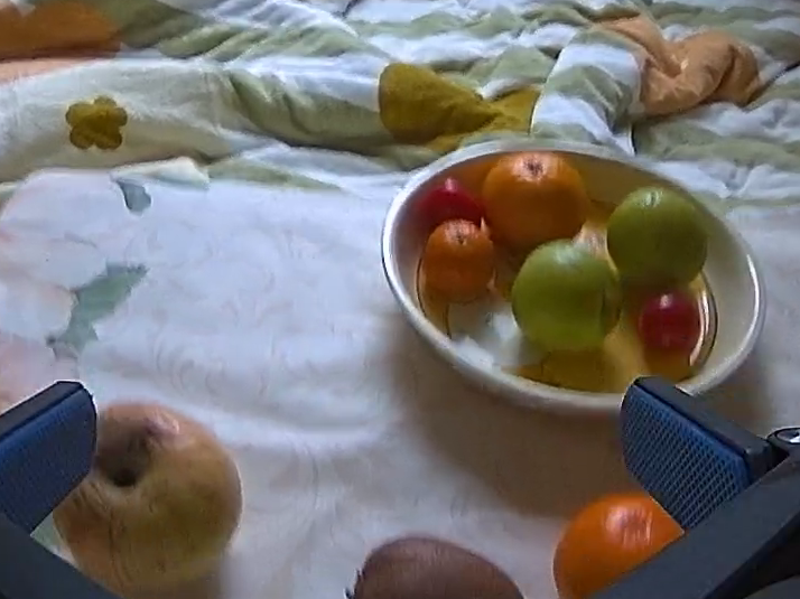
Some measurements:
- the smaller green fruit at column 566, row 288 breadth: 0.050 metres.
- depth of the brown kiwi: 0.257 metres.
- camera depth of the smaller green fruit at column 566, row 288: 0.361 metres.
